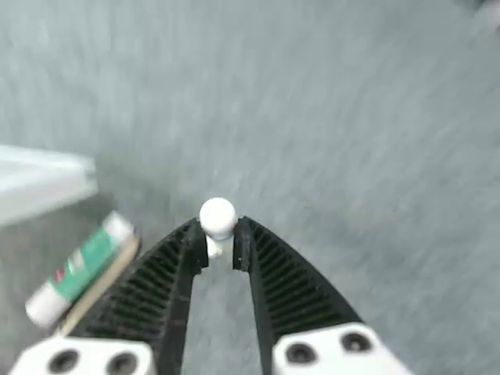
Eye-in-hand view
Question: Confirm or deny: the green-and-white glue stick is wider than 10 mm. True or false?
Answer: True.

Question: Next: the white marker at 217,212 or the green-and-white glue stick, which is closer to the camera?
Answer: The white marker.

